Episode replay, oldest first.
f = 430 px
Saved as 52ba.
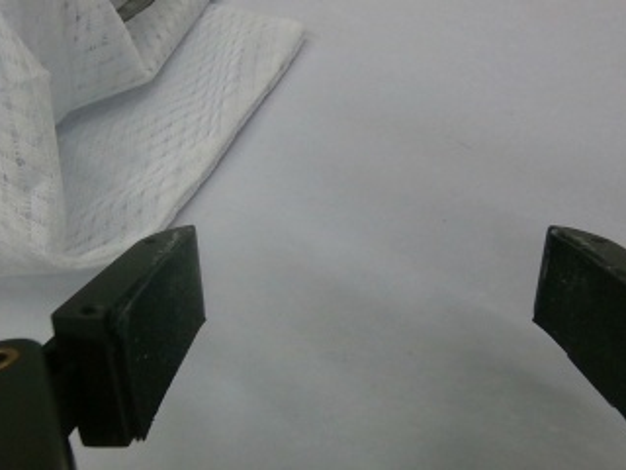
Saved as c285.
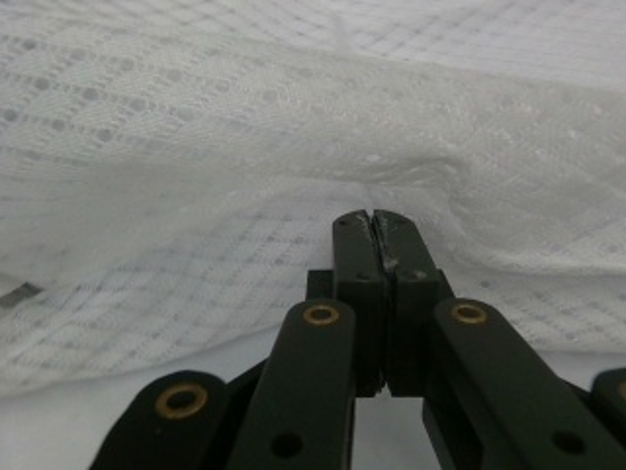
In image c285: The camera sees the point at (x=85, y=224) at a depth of 130 mm.
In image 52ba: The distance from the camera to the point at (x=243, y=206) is 154 mm.
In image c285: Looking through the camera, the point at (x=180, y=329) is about 125 mm away.
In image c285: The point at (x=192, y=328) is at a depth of 126 mm.
